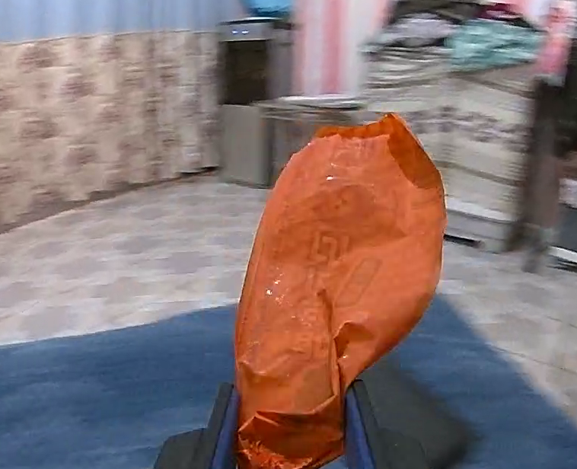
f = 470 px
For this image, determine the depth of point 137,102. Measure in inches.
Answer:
Roughly 101.1 in.
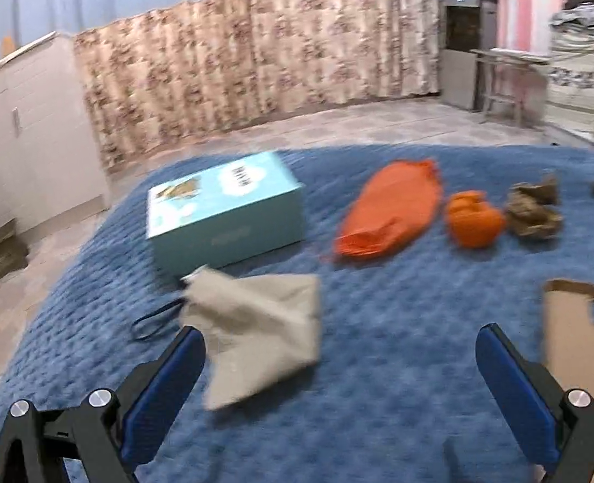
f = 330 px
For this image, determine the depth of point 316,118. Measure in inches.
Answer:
Roughly 89.4 in.
